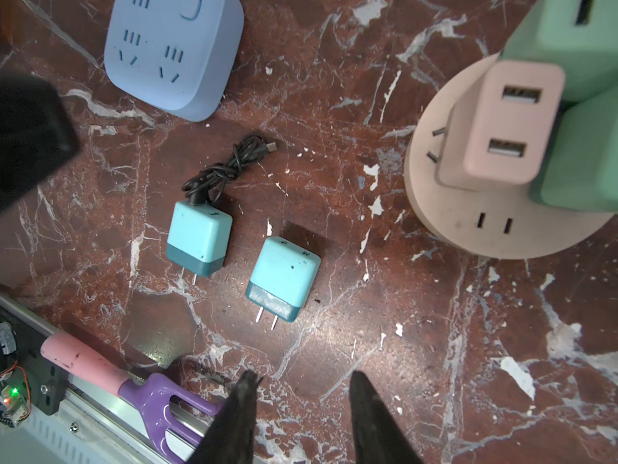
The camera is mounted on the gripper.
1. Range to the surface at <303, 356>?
20.5 cm
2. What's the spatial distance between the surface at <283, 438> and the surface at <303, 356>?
7.0 cm
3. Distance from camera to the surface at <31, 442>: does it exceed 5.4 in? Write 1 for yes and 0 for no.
1
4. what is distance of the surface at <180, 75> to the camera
18.5 cm
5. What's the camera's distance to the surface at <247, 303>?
21.6 cm
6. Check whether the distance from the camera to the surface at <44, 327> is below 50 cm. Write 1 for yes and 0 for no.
1
